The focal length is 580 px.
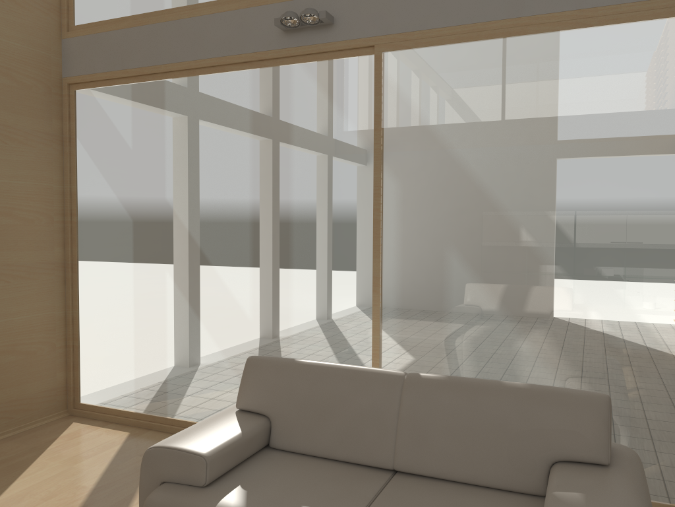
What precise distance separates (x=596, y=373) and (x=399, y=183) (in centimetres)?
153

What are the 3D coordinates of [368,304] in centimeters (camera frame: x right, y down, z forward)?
(20, 32, 370)

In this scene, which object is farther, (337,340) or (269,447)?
(337,340)

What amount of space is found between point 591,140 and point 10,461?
405cm

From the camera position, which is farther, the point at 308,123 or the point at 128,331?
the point at 128,331

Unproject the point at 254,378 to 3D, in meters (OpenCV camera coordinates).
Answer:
(-0.43, 0.65, 3.03)

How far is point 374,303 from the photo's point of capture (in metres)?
3.65

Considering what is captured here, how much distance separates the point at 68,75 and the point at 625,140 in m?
4.02

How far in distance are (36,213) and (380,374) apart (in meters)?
3.11

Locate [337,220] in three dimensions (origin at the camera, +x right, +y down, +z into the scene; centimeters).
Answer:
(0, -21, 376)

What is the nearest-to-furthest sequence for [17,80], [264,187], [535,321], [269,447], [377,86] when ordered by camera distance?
[269,447] → [535,321] → [377,86] → [264,187] → [17,80]

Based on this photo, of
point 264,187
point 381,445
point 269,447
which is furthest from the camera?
point 264,187

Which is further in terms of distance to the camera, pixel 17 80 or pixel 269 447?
pixel 17 80

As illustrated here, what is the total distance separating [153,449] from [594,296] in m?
2.35

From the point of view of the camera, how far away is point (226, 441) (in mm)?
2635

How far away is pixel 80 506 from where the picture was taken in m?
3.20

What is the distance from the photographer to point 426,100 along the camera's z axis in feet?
11.4

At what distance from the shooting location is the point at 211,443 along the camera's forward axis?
259 cm

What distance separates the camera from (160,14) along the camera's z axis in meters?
4.25

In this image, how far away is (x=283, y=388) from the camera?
9.68 feet

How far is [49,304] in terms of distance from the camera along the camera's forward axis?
4.57 m

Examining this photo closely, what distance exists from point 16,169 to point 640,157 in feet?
13.5

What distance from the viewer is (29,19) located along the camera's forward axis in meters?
4.35
